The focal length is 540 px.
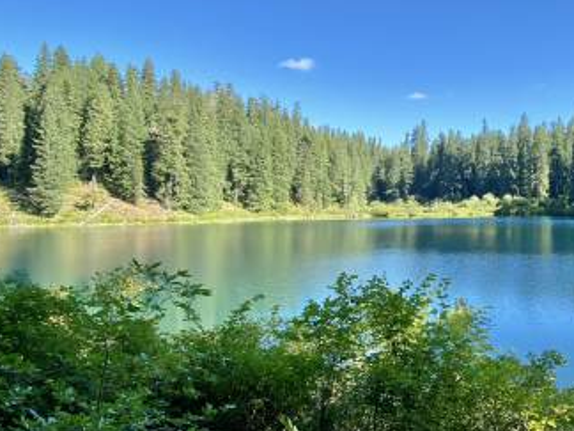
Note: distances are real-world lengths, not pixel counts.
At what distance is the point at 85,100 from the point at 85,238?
85.8 ft

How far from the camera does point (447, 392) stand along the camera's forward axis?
462 cm

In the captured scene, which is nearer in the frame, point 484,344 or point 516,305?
point 484,344

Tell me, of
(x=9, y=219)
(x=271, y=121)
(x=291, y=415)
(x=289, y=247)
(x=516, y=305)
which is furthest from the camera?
(x=271, y=121)

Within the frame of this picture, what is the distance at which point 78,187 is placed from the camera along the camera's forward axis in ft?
209

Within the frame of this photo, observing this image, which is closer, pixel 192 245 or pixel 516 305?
pixel 516 305

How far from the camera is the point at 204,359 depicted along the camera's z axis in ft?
17.7

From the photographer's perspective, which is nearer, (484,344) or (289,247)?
(484,344)

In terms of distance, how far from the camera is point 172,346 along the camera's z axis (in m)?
5.62

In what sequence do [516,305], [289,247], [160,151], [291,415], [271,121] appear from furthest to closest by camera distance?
[271,121] → [160,151] → [289,247] → [516,305] → [291,415]

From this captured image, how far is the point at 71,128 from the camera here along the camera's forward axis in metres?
62.2

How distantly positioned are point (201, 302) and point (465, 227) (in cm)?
4384

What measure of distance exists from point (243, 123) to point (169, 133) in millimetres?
13504

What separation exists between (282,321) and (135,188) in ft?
197

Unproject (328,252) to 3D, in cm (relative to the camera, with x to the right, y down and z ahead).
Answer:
(292, 236, 3481)

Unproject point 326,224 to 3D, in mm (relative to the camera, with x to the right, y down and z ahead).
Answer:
(5462, 1055, 67700)

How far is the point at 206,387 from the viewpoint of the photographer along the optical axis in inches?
208

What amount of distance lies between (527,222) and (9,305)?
64.5 m

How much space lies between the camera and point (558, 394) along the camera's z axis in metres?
5.36

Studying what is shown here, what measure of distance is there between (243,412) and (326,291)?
49.9ft

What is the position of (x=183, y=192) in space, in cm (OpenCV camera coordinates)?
(-1110, -279, 6619)

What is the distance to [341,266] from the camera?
28192mm

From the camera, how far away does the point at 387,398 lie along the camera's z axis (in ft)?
15.3
